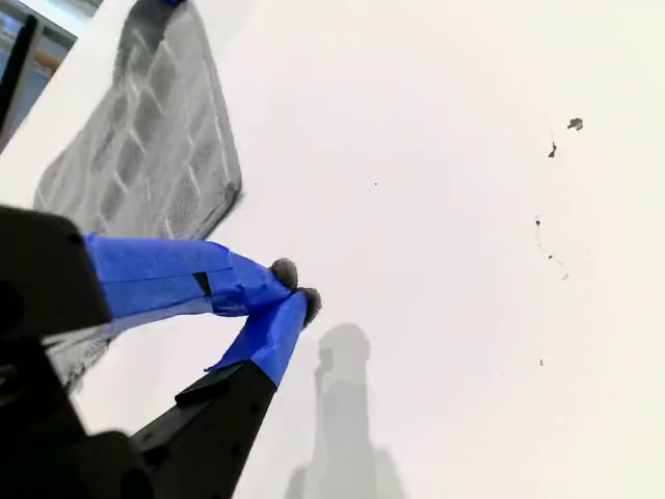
Prompt: How far into the scene is the towel at 157,146, counting from the camera? Round it. Tell me briefly.
Response: 13 inches.

Prompt: From the camera, how far is the spot at pixel 572,243? Round it. Tell me briefly.
Response: Roughly 5 inches from the viewpoint.

Prompt: When you look at this picture and think about how far things are from the camera, which would you say is nearer, the spot at pixel 414,73 or the spot at pixel 190,339? Tell me briefly.
Response: The spot at pixel 414,73, I think.

Prompt: Work out how far the spot at pixel 466,466 is from the camera's viewpoint. Round it. Tell me briefly.
Response: About 5 inches.

